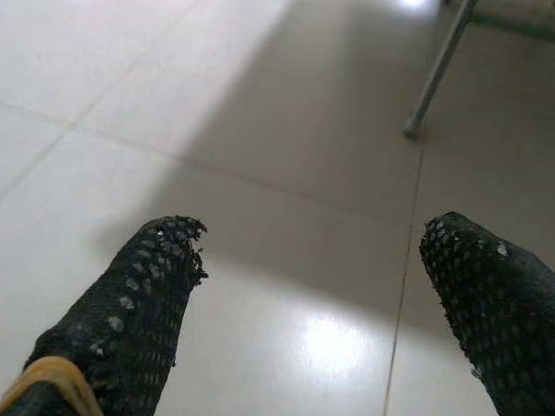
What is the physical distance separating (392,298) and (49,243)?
477 millimetres

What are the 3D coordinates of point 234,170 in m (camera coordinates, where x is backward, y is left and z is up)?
(-0.605, 0.070, 0.060)

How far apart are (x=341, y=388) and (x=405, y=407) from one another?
3.02 inches

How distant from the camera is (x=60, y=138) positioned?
625mm

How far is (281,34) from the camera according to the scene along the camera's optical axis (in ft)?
2.758

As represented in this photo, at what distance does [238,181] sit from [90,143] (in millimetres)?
263

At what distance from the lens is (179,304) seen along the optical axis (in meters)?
0.082

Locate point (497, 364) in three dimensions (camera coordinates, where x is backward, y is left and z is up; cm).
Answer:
(-7.2, -4.3, -3.0)

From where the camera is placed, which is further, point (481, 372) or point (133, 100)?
point (133, 100)

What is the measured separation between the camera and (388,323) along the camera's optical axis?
48.5 cm

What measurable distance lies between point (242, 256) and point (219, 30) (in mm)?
572

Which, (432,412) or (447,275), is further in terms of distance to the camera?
(432,412)

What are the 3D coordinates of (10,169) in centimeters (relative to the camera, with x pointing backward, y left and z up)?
(-58.3, 41.8, 6.1)

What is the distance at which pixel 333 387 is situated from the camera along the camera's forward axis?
1.441 feet

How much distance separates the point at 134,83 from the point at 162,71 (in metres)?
0.064

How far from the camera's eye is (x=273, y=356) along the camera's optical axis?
450 millimetres

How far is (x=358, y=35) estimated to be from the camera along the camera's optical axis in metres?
0.860

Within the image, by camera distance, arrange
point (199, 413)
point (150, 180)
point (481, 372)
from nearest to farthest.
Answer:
1. point (481, 372)
2. point (199, 413)
3. point (150, 180)

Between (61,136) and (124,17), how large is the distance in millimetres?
374

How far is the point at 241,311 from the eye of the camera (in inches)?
18.66

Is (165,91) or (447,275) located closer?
(447,275)

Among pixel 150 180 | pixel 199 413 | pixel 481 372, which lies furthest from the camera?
pixel 150 180

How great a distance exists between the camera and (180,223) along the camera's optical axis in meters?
0.093
